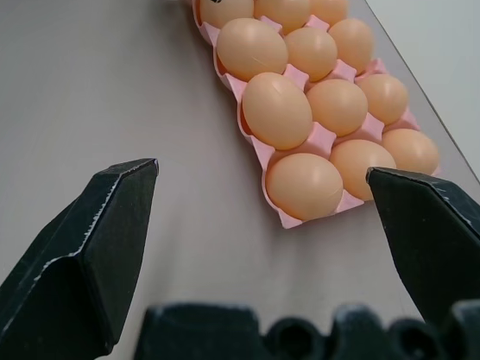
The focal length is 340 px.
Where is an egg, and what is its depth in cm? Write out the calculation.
Location: (302, 182)
Endpoints: (266, 186), (342, 186)
Size in pixels = 342 - 266 = 76 px
Actual size ≈ 4.3 cm
Depth = focal length · actual size / size in pixels = 340 · 4.3 / 76 = 19.2 cm
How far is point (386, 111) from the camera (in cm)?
24.0
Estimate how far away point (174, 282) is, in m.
0.178
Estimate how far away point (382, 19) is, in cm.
36.0
